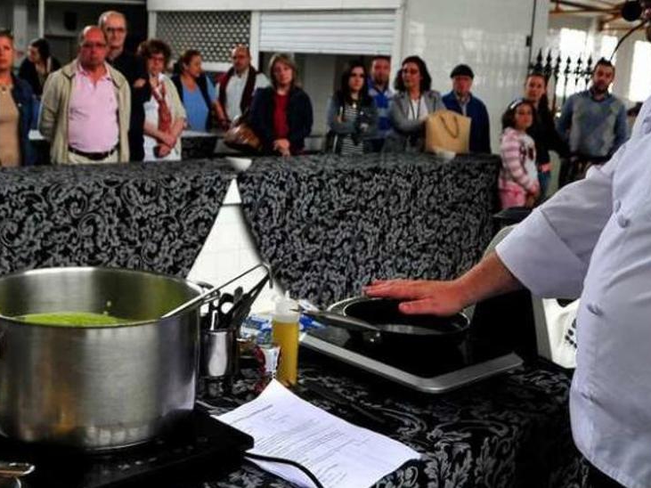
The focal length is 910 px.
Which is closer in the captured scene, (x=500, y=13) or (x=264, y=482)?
(x=264, y=482)

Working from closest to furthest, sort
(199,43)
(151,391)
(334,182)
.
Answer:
(151,391) → (334,182) → (199,43)

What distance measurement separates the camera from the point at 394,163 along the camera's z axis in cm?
427

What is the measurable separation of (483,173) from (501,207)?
24 centimetres

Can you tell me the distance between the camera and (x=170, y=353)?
101cm

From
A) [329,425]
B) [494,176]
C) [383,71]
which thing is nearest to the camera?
[329,425]

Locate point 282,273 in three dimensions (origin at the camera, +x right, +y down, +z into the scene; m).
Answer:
(-0.18, 0.12, 3.79)

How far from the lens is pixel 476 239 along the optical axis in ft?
16.1

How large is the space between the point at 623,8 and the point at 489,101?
7184mm

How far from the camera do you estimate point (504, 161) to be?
16.2ft

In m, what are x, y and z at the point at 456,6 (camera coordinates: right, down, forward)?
(1.15, -2.10, 8.11)

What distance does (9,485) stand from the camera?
3.15 ft

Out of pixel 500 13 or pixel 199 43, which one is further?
pixel 199 43

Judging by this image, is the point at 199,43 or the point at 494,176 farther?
the point at 199,43

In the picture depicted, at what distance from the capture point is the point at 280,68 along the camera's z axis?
18.0ft

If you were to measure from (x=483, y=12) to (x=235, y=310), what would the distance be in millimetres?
7556

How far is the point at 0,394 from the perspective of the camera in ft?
3.32

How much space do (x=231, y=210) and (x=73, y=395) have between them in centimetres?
254

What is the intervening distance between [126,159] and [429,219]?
1517 mm

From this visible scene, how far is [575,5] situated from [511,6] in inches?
52.7

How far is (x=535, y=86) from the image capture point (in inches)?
248

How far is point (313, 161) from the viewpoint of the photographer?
407cm

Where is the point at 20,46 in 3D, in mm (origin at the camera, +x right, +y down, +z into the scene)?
(-3406, -2201, 9986)
